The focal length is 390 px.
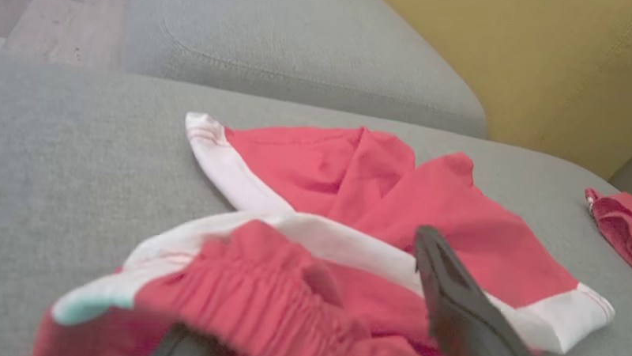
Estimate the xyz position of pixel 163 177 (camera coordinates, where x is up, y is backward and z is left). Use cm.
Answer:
(0.0, -20.3, 7.8)

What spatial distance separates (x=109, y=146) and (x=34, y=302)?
9.6 centimetres

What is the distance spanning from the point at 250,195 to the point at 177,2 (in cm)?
41.7

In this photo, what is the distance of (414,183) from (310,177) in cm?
6.2

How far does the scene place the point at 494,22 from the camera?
2.408 ft

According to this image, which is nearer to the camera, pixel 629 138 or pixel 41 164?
pixel 41 164

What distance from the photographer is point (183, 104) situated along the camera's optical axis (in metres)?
0.27

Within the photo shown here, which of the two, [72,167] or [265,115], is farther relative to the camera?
[265,115]

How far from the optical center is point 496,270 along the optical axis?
0.709 feet

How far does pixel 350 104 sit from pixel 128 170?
14.49 inches

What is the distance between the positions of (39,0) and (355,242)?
4.375 feet

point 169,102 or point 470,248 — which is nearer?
point 470,248

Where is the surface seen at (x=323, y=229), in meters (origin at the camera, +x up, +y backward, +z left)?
(-0.019, -0.143, -0.003)

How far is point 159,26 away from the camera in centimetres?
48.5

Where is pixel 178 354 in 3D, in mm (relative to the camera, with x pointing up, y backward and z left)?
(-31, -66, 24)

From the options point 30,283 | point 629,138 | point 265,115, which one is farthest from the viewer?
point 629,138

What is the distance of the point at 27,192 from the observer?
0.17m

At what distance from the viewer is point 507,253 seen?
225 mm

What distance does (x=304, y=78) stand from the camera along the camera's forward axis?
49.5 cm

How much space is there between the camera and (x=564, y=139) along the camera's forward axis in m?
0.64

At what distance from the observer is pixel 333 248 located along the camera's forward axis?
14.3cm

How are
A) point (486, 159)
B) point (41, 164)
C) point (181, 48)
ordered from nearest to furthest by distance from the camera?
point (41, 164)
point (486, 159)
point (181, 48)

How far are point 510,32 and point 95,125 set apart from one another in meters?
0.71
